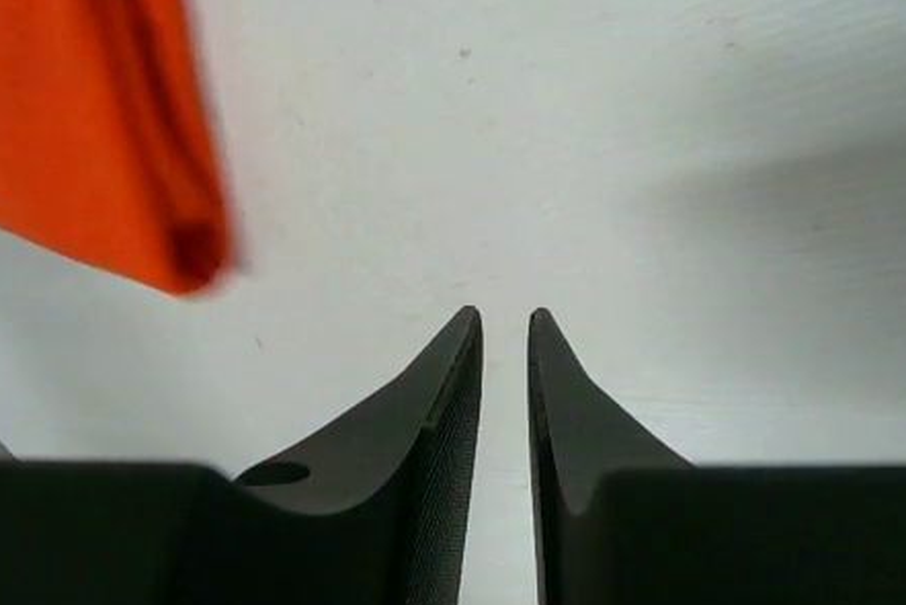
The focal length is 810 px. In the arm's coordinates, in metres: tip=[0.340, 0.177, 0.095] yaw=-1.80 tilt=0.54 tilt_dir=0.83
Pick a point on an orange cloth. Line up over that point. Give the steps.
Orange cloth: at (42, 99)
Going straight down, the gripper lands at: (663, 132)
Offset right in the picture ≈ -0.243 m
Offset up in the picture ≈ -0.039 m, ignoring height (the point only appears above the landing spot because of the viewpoint)
Picture right, in the arm's axes = (cos(yaw), sin(yaw)) = (cos(-1.80), sin(-1.80)) = (-0.227, -0.974)
Picture up, in the arm's axes = (-sin(yaw), cos(yaw)) = (0.974, -0.227)
Move = offset right * picture right + offset up * picture up = -0.243 * (-0.227, -0.974) + (-0.039) * (0.974, -0.227) = (0.017, 0.246) m
New position = tip + move = (0.340, 0.177) + (0.017, 0.246) = (0.357, 0.423) m
Distance to move = sqrt(0.017^2 + 0.246^2) = 0.247 m
Lined up before moving (within 0.02 m)? 0.247 >= 0.02, so no
